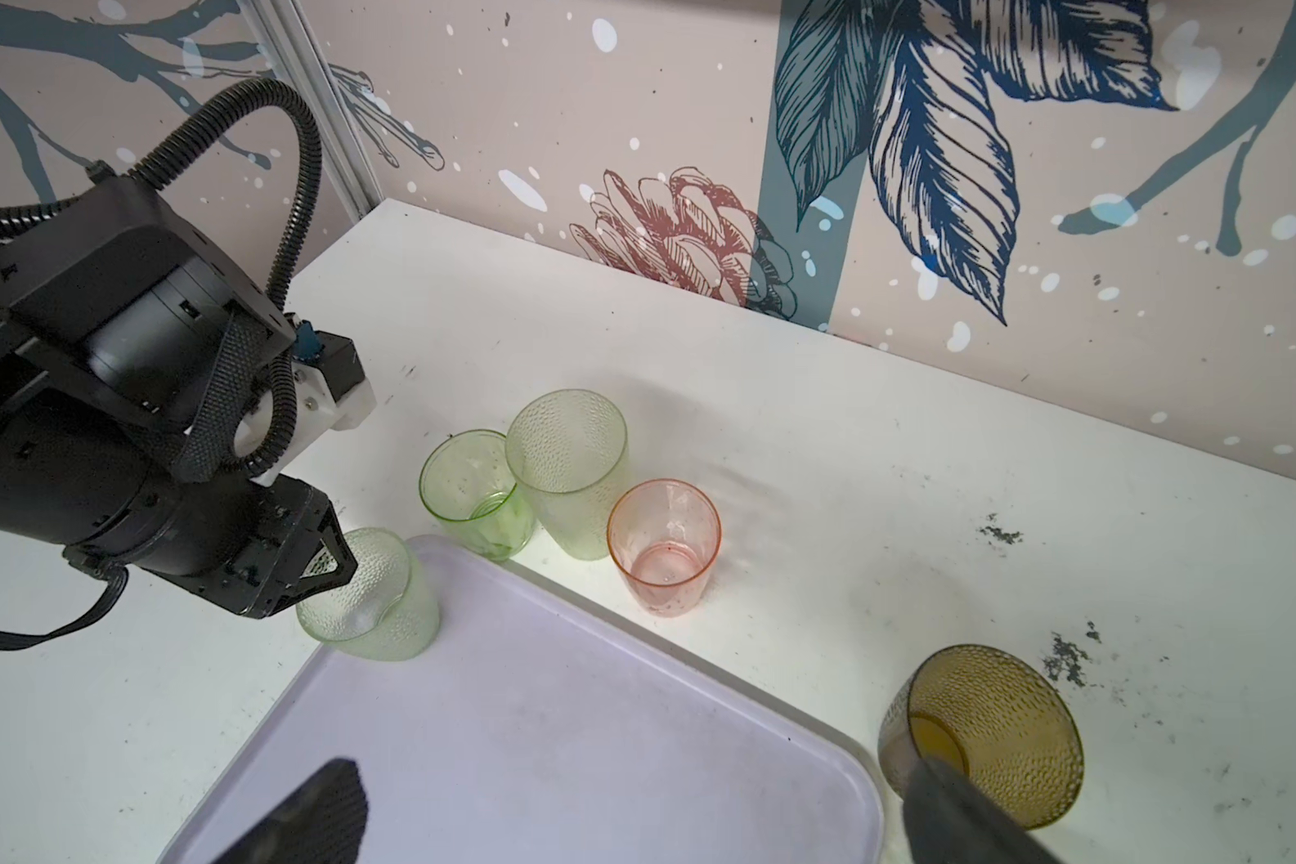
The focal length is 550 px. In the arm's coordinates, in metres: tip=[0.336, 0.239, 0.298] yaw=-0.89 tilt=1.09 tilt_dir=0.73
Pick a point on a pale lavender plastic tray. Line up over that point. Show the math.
Pale lavender plastic tray: pixel (607, 816)
Where the gripper would land: (677, 860)
Error right in the picture ≈ -0.041 m
Error up in the picture ≈ 0.022 m
Picture right, in the arm's axes = (cos(yaw), sin(yaw)) = (cos(-0.89), sin(-0.89)) = (0.629, -0.777)
Picture up, in the arm's axes = (-sin(yaw), cos(yaw)) = (0.777, 0.629)
Move = error right × picture right + error up × picture up = -0.041 × (0.629, -0.777) + 0.022 × (0.777, 0.629) = (-0.009, 0.046) m
Target = tip + move = (0.336, 0.239) + (-0.009, 0.046) = (0.327, 0.285) m
Distance to move = √((-0.009)² + 0.046²) = 0.047 m
Lined up before the move (within 0.02 m)? 0.047 ≥ 0.02, so no
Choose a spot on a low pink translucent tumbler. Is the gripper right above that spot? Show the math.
Low pink translucent tumbler: pixel (662, 530)
Where the gripper would land: (677, 860)
Error right in the picture ≈ 0.000 m
Error up in the picture ≈ 0.193 m
Picture right, in the arm's axes = (cos(yaw), sin(yaw)) = (cos(-0.89), sin(-0.89)) = (0.629, -0.777)
Picture up, in the arm's axes = (-sin(yaw), cos(yaw)) = (0.777, 0.629)
Move = error right × picture right + error up × picture up = 0.000 × (0.629, -0.777) + 0.193 × (0.777, 0.629) = (0.150, 0.121) m
Target = tip + move = (0.336, 0.239) + (0.150, 0.121) = (0.486, 0.360) m
Distance to move = √(0.150² + 0.121²) = 0.193 m
Lined up (within 0.02 m)? 0.193 ≥ 0.02, so no
